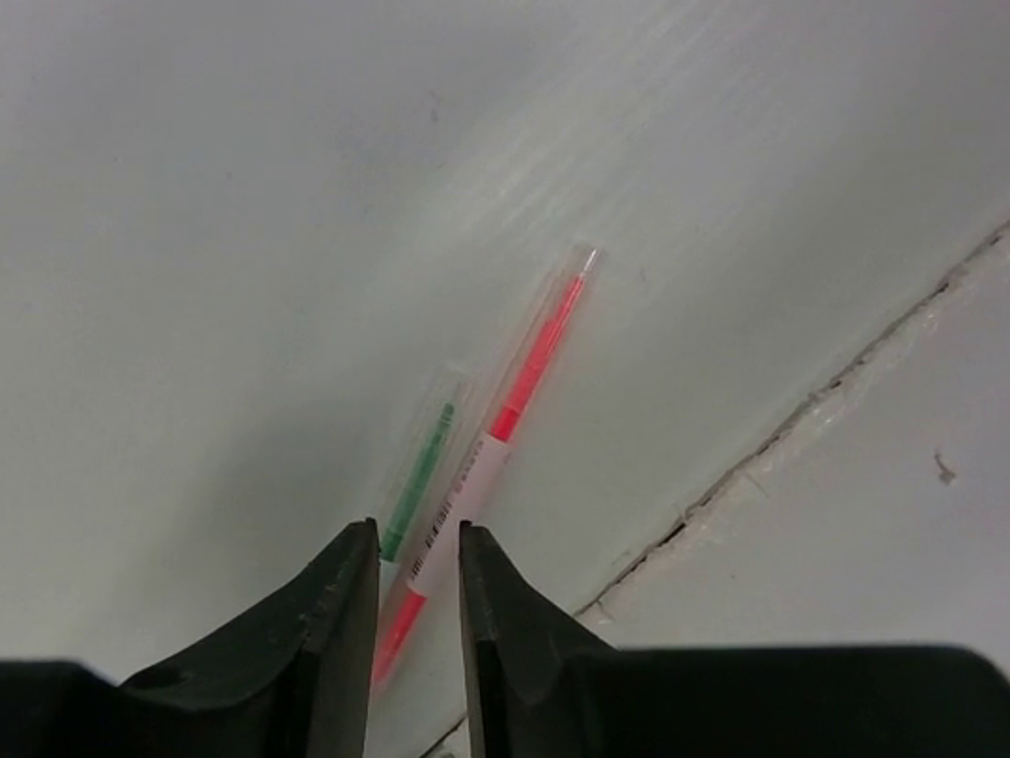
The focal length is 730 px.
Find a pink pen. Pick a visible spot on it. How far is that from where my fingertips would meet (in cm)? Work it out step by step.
Where the fingertips would meet: at (416, 539), depth ≈ 14.9 cm
Pink pen: at (469, 493), depth ≈ 19.7 cm
Ahead = object depth - fingertip depth = 19.7 - 14.9 = 4.8 cm
Right of the fingertips ≈ 1.2 cm
Down from the fingertips ≈ -0.6 cm
Distance = √(ahead² + right² + down²) = √(4.8² + 1.2² + (-0.6)²) = 5.0 cm
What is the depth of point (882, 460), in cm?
20.4
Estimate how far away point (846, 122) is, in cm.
18.0
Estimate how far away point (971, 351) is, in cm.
19.7
